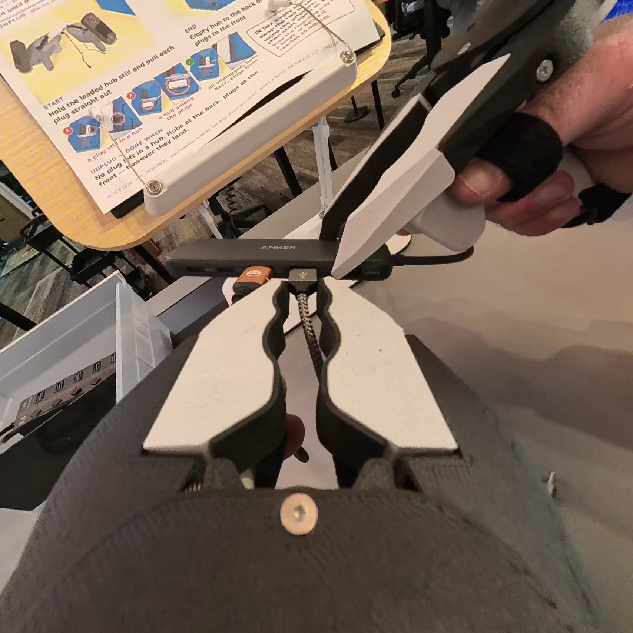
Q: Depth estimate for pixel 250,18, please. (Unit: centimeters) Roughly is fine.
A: Pixel 250,18 sits about 25 centimeters away.
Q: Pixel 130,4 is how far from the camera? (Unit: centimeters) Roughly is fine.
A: Somewhere near 24 centimeters.
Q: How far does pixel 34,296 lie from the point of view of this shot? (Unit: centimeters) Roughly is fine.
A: Around 305 centimeters.
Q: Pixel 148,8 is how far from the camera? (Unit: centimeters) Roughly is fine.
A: Pixel 148,8 sits about 24 centimeters away.
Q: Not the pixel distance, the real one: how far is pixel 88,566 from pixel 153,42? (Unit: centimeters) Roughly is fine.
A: It's about 35 centimeters.
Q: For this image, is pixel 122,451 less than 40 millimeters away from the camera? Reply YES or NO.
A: NO
